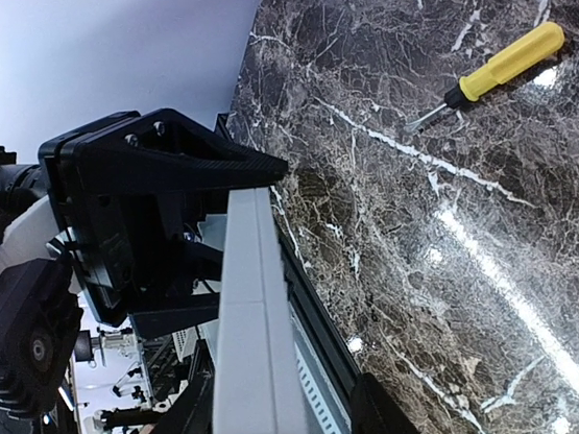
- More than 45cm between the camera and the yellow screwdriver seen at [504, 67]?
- No
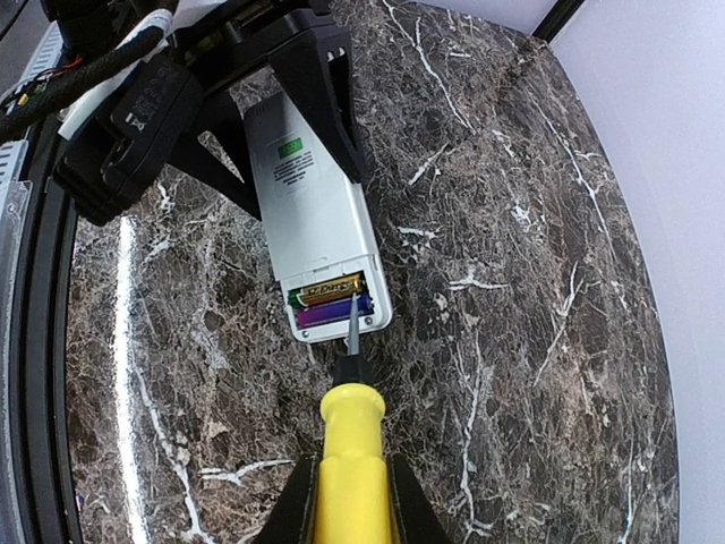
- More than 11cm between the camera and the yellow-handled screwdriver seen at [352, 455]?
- No
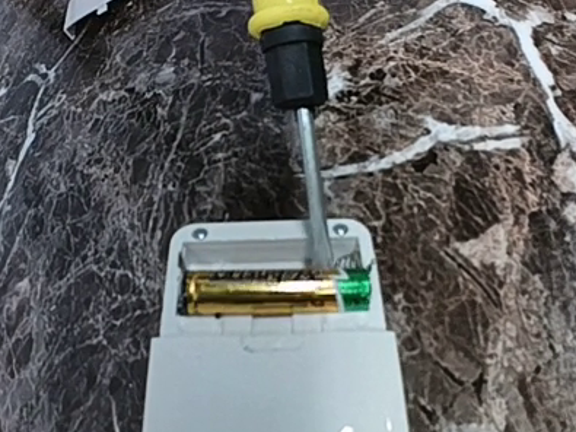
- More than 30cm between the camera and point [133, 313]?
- No
